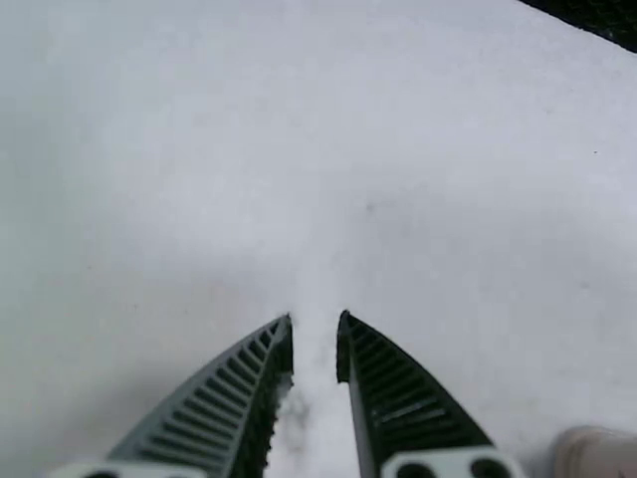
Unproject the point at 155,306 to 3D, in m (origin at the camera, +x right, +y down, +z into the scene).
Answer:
(-0.060, 0.025, 0.167)

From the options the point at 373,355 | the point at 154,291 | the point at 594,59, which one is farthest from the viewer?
the point at 594,59

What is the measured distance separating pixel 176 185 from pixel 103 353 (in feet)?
0.234

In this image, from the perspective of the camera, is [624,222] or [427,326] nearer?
[427,326]

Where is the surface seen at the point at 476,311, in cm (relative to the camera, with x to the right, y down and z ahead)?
(6.6, 3.1, 18.7)

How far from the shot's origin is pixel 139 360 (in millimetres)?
159

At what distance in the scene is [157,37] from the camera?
0.220 meters

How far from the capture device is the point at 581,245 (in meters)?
0.209

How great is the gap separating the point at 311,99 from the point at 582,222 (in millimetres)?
142

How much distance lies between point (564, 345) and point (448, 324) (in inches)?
1.98

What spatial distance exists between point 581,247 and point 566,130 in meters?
0.067

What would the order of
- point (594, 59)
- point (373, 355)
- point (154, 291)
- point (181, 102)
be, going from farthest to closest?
point (594, 59), point (181, 102), point (154, 291), point (373, 355)

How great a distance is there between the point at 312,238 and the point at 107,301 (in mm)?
81

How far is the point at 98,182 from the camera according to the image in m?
0.184

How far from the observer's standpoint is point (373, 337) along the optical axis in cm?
11.4

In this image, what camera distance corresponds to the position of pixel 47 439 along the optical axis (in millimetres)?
145

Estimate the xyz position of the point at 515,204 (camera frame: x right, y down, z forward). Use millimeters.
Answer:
(93, -15, 212)

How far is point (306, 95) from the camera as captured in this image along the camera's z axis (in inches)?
8.66

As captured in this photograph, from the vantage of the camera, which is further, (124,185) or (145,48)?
(145,48)

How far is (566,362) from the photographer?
0.184m

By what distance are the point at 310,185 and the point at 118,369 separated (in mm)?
104

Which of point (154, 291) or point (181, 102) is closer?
point (154, 291)

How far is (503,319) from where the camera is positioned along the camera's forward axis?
0.615 ft
